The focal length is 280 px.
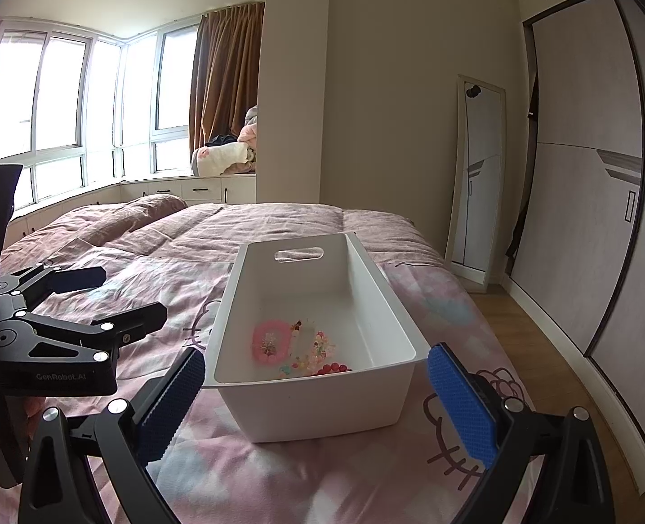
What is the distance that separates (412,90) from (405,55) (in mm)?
245

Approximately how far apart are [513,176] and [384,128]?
95.9 centimetres

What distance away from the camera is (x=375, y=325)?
1.015ft

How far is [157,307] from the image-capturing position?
0.15 meters

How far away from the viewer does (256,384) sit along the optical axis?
0.588 ft

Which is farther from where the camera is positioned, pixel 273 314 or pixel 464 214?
pixel 464 214

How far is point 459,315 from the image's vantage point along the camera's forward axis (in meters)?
0.37

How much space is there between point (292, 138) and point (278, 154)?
125 millimetres

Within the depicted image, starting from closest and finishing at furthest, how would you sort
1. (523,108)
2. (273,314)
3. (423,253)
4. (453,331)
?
(453,331)
(273,314)
(423,253)
(523,108)

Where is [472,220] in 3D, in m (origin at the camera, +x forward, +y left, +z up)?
(1.627, -0.995, 0.279)

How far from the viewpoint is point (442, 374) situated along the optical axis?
0.09 metres

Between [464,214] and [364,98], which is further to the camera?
[464,214]

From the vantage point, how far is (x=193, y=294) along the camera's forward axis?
45.2 cm

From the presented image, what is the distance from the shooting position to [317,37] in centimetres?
118.4

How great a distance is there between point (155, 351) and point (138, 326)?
0.26 metres

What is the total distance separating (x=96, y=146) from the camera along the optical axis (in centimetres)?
203.8

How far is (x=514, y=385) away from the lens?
244mm

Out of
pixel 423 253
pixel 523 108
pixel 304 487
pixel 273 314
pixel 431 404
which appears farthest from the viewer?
pixel 523 108

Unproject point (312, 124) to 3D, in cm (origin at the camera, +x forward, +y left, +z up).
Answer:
(140.0, 5.2, 76.4)

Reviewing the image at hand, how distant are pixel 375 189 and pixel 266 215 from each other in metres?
0.91

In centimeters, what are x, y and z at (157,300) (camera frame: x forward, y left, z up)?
(42.5, 29.4, -6.7)

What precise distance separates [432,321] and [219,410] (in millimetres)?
294
